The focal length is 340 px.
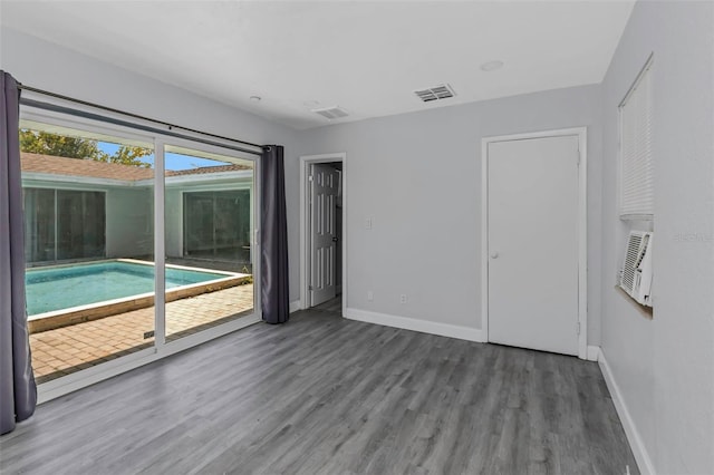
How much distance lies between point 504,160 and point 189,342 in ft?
12.4

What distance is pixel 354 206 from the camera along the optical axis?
453 centimetres

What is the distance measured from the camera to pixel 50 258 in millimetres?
2590

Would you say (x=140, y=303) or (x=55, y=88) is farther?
(x=140, y=303)

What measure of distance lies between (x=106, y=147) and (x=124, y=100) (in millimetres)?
425

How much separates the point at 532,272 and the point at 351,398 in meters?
2.19

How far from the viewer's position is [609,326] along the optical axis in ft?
9.05

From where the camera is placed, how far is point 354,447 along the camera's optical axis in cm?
201

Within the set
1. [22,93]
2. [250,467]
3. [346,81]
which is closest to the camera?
[250,467]

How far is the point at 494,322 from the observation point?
3.66 m

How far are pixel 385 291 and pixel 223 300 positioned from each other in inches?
79.6

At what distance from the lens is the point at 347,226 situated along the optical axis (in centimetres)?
459

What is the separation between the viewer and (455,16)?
2150 mm

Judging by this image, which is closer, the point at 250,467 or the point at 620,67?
the point at 250,467

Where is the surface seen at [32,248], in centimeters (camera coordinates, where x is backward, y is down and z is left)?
(-249, 8, 236)

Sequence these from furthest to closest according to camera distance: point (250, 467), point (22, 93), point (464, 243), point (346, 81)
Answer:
point (464, 243)
point (346, 81)
point (22, 93)
point (250, 467)

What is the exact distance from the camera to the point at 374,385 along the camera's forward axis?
2771 millimetres

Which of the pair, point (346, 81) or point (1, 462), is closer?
point (1, 462)

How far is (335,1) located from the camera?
2014 millimetres

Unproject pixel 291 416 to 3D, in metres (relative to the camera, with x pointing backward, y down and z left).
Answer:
(-2.33, 1.22, 0.44)

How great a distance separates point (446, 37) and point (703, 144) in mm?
1757

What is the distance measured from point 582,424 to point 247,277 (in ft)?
12.1

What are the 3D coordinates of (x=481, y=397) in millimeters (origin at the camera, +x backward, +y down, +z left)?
(-2570, 1202, -934)
